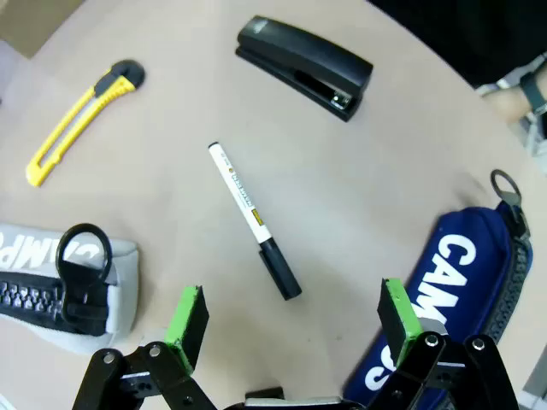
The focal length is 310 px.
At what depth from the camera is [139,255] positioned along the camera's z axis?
23.3 cm

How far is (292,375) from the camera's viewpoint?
0.237m

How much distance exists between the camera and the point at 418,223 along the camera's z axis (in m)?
0.263

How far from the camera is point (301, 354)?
9.44 inches

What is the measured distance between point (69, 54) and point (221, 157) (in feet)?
0.668

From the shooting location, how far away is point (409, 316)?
0.366 feet

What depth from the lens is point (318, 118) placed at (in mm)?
260

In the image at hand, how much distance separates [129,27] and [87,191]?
0.168 meters

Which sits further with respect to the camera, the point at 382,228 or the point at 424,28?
the point at 424,28

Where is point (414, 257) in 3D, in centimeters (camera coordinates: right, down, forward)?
(12.6, 4.2, 25.9)

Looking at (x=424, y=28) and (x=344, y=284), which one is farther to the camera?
(x=424, y=28)

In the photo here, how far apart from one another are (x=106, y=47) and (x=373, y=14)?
283 millimetres

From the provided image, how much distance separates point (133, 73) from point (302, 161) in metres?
0.169

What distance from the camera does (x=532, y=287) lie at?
0.905ft

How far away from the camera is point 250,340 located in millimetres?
236

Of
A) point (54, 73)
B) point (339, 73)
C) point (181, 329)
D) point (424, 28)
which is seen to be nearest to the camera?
point (181, 329)

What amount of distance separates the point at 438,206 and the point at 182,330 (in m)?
0.252

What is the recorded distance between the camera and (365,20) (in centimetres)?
28.0

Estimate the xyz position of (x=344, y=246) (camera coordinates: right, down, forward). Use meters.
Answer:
(0.058, 0.029, 0.252)

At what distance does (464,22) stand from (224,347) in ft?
1.481

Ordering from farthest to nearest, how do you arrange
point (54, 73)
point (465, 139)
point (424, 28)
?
point (424, 28) > point (465, 139) > point (54, 73)

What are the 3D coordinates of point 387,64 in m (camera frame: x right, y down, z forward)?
(0.115, -0.149, 0.276)

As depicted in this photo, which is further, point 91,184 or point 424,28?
point 424,28
